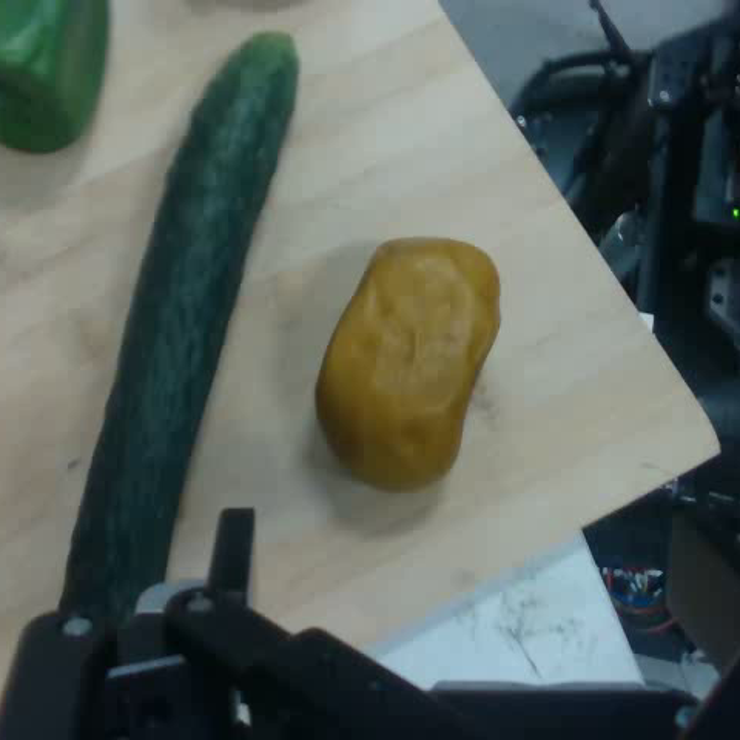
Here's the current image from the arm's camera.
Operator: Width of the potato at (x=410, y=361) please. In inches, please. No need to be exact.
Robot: ~2 in
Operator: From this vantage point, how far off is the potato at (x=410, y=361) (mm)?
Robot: ~310 mm
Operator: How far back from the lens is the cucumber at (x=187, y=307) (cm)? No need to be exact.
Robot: ~32 cm
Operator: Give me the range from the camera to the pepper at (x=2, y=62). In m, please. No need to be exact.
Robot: ~0.33 m
